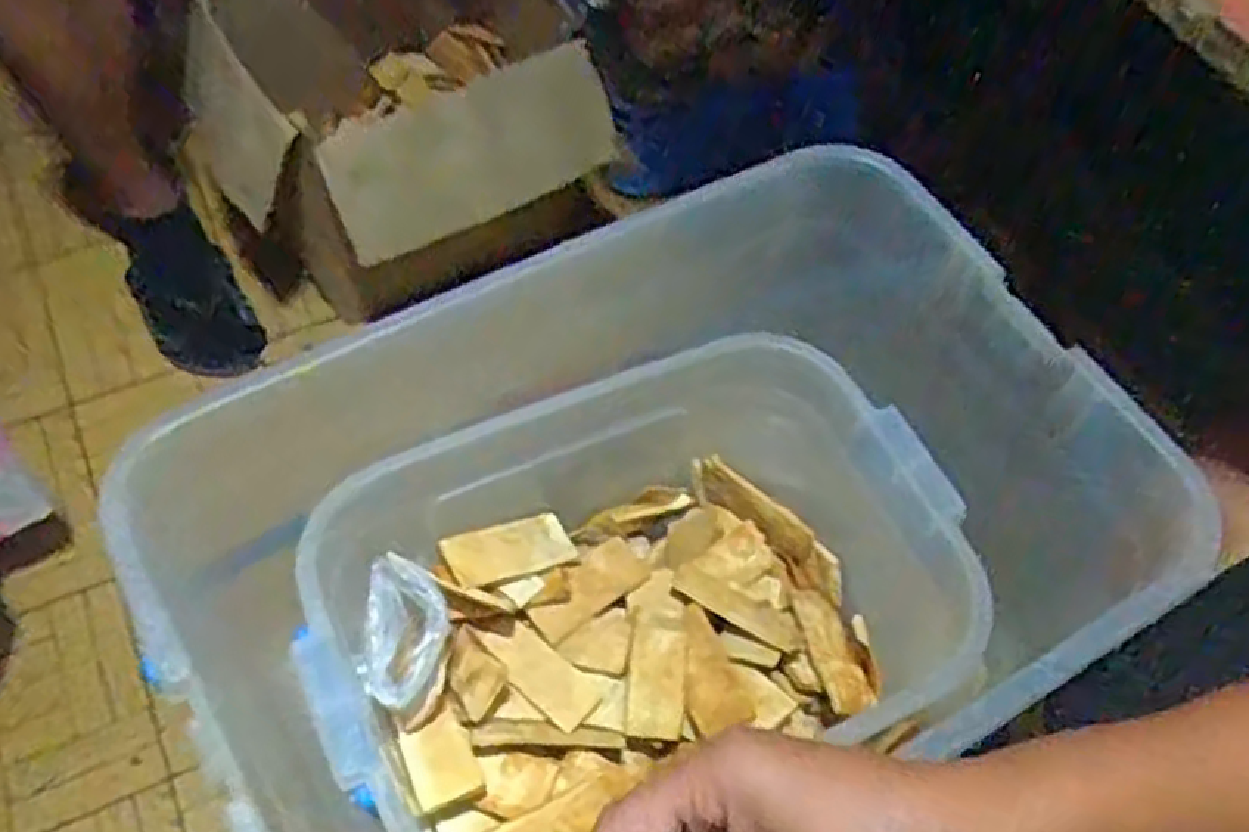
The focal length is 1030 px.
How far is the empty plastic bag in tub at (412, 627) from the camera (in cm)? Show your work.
Edges: (415, 562), (397, 718)
True size ≈ 8.8 cm
Size in the image = √((415 − 397)² + (718 − 562)²) = 157 px
Depth = focal length × true size / size in the image = 1030 × 8.8 / 157 = 57.7 cm
